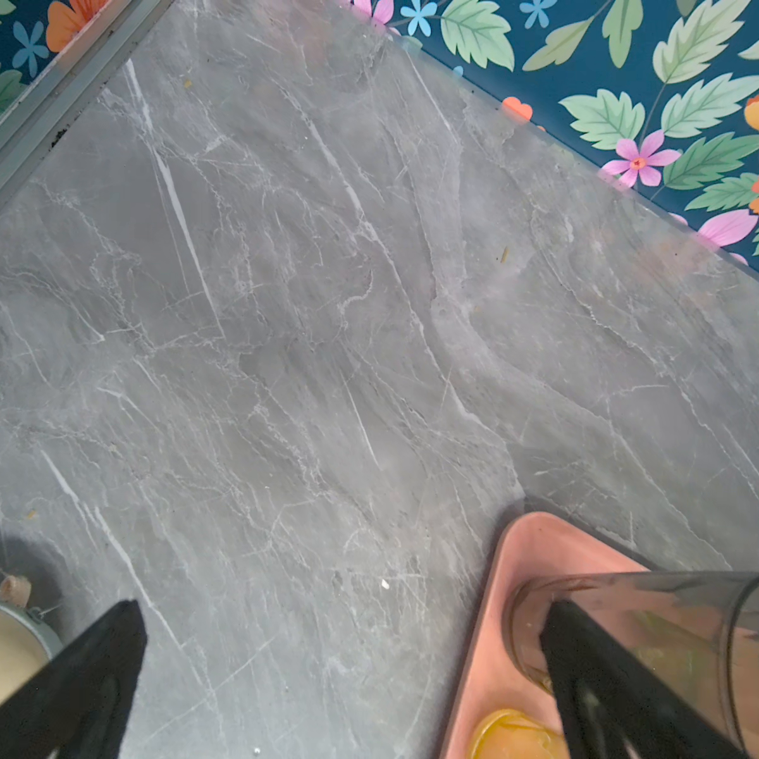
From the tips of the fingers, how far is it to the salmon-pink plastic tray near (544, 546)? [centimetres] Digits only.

24.1

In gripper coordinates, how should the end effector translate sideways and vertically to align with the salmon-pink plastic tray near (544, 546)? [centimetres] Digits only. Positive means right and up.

(13.0, -13.7)

